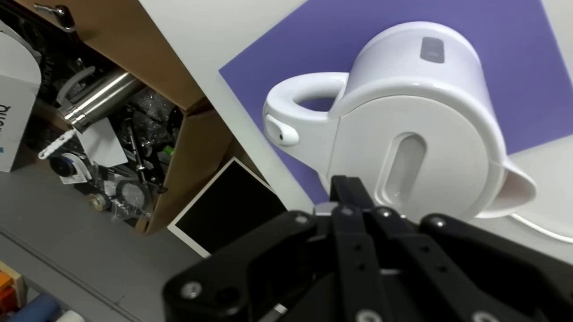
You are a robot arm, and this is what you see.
Depth of point (117, 61) from the viewer?
=> 80.7 cm.
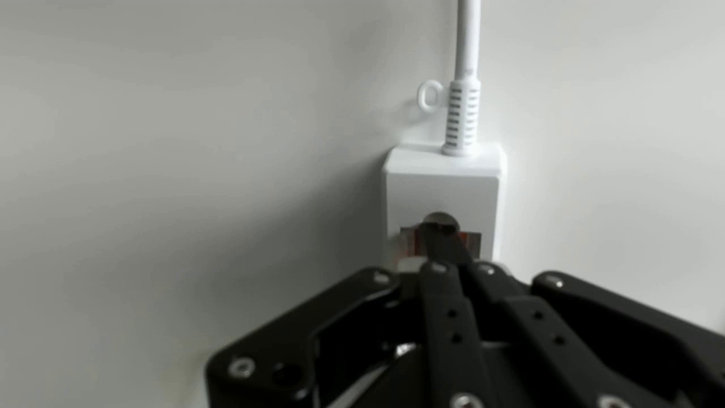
Depth of point (138, 306) from the viewer?
=> 29.3 cm.
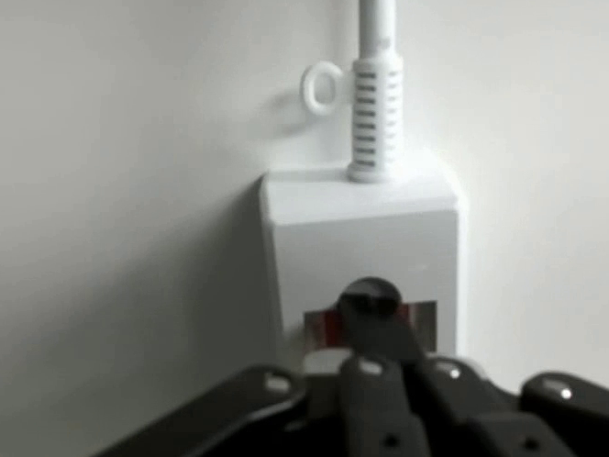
Depth of point (509, 197) from the viewer?
=> 20.4 cm.
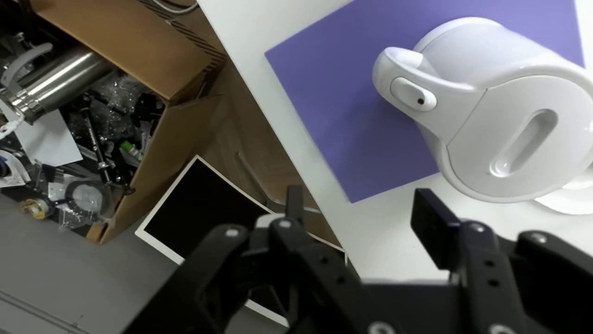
Depth of the brown cardboard box at (171, 153) from the viewer?
=> 98.7 cm.
